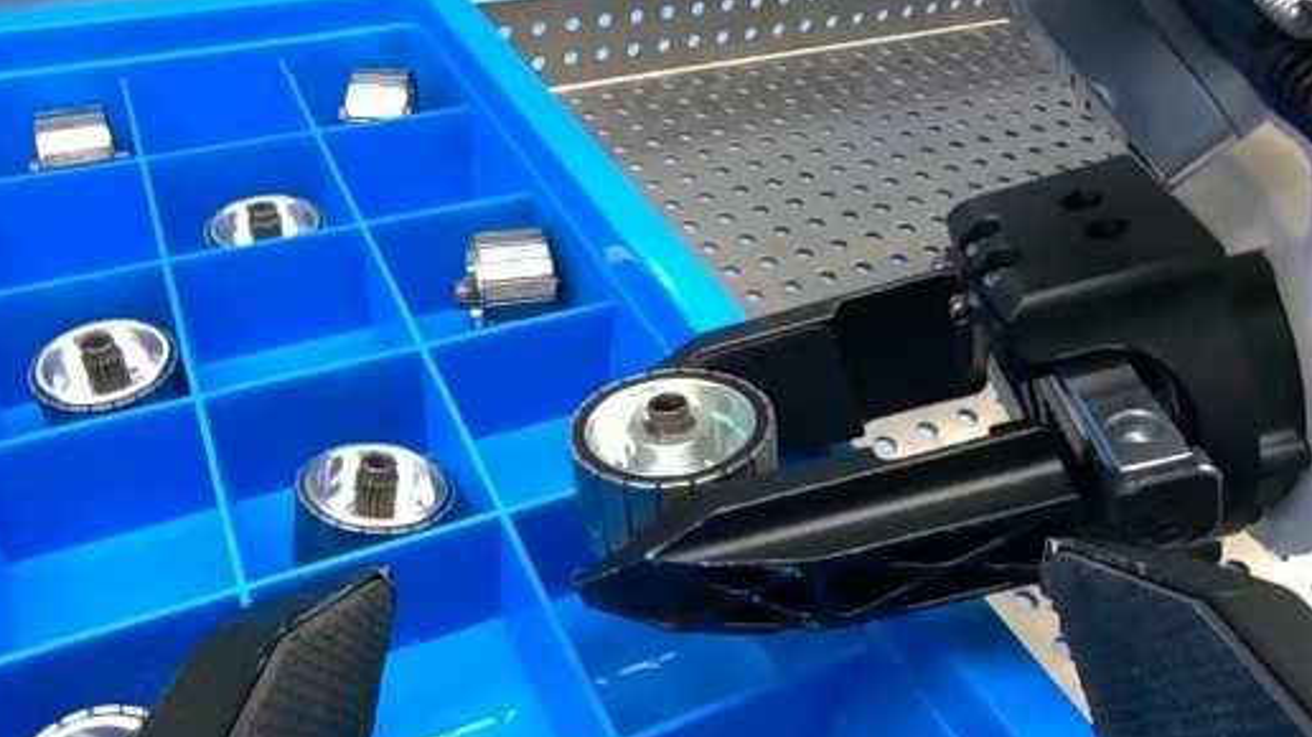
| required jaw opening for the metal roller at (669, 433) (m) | 0.034 |
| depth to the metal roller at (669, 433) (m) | 0.166 |
